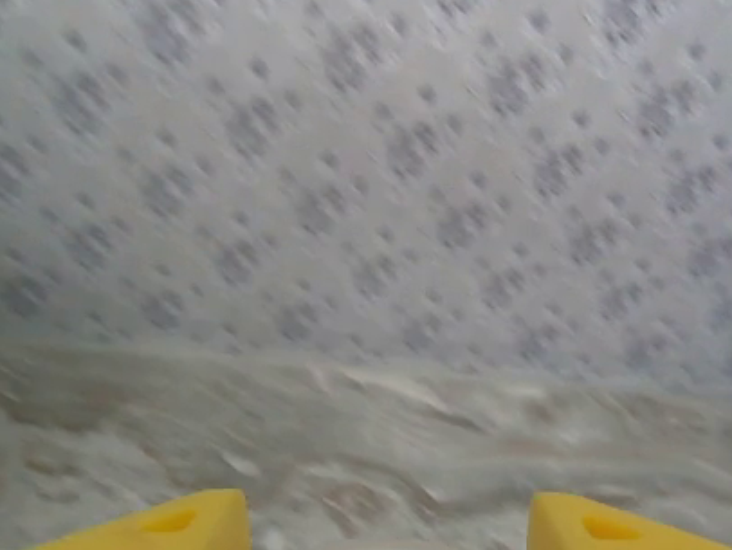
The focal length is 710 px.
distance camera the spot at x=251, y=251 Around 57.9cm
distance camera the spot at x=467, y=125 Around 50.8cm
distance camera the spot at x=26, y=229 Around 55.0cm
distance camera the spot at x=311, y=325 Around 64.3cm
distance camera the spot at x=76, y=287 Around 59.5cm
